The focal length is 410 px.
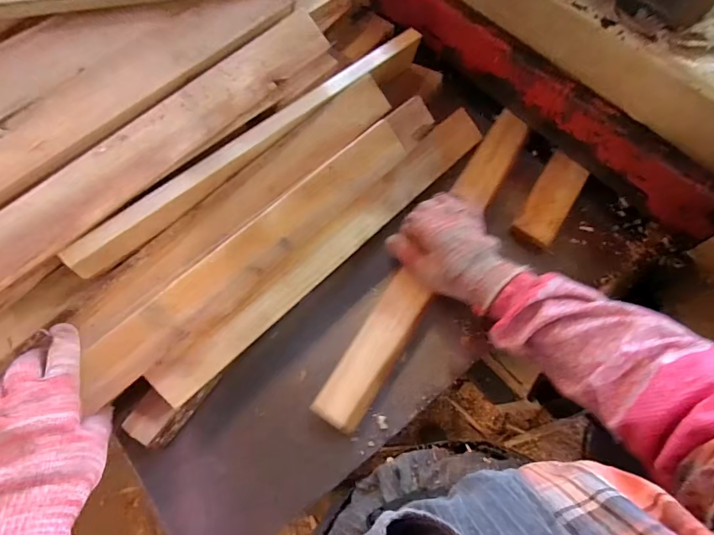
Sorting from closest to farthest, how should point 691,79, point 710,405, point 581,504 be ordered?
point 581,504 → point 710,405 → point 691,79

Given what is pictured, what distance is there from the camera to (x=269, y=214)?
41.5 cm

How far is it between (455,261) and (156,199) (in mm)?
305

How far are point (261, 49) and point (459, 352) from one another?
0.386 metres

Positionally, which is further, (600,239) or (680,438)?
(600,239)

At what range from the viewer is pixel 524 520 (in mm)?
210

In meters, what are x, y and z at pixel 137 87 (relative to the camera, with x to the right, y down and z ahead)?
(-0.208, -0.171, 0.393)

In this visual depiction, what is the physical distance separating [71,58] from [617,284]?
0.608 m

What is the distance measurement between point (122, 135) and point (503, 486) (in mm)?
411

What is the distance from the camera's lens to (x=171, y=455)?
46.1cm

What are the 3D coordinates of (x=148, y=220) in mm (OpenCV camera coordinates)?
(-207, -46, 411)

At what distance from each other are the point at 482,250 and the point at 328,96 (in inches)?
9.81

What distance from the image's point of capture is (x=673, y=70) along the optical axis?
376 millimetres

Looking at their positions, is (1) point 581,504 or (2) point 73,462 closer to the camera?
(1) point 581,504

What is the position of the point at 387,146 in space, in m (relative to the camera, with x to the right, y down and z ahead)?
(0.034, -0.136, 0.464)

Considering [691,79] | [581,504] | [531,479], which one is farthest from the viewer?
[691,79]

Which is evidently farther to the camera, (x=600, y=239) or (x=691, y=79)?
(x=600, y=239)

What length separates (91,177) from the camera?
1.189ft

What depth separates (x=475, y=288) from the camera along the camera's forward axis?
0.418 metres

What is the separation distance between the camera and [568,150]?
522mm

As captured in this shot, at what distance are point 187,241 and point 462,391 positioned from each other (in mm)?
1022

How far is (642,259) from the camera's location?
0.485 m

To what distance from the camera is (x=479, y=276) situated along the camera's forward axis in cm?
42.0
